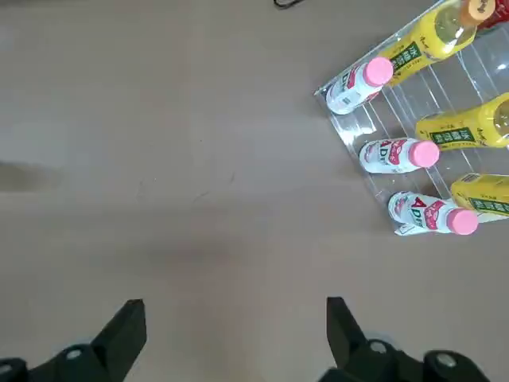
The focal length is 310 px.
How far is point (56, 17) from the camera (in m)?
0.614
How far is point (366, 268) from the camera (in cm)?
67.6
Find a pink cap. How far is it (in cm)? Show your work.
Location: (378, 71)
Endpoints: (364, 79), (391, 65)
Apparent span = sqrt((391 - 364)^2 + (79 - 65)^2) = 30 px
Real span: about 4.2 cm
Depth = focal length * real span / apparent span = 310 * 4.2 / 30 = 43.4 cm
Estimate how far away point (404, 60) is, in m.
0.455
